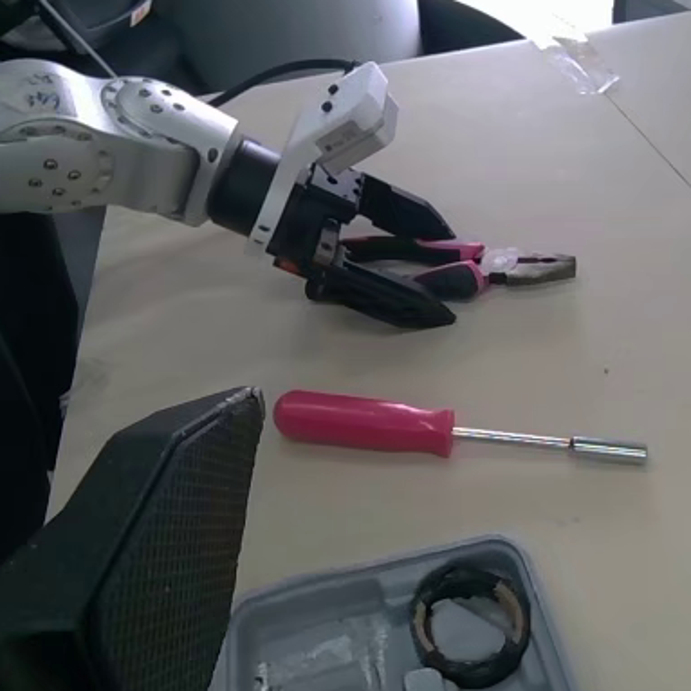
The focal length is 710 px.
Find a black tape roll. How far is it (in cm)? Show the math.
Location: (453, 581)
Endpoints: (469, 567), (469, 688)
Span in the image = 688 - 567 = 121 px
Real span ~ 4.2 cm
Distance = focal length * real span / span in the image = 710 * 4.2 / 121 = 24.6 cm
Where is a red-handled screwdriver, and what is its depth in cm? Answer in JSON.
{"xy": [309, 415], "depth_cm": 32.9}
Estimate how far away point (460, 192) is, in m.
0.486
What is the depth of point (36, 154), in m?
0.328
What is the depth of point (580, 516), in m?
0.299
